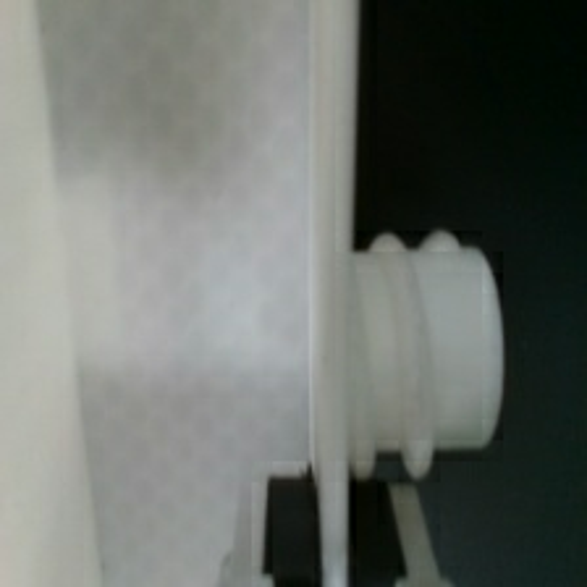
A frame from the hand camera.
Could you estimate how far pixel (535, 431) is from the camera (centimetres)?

11.0 cm

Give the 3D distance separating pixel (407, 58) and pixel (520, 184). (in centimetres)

3.2 cm

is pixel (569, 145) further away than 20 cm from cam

no

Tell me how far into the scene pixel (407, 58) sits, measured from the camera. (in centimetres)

9.3 cm

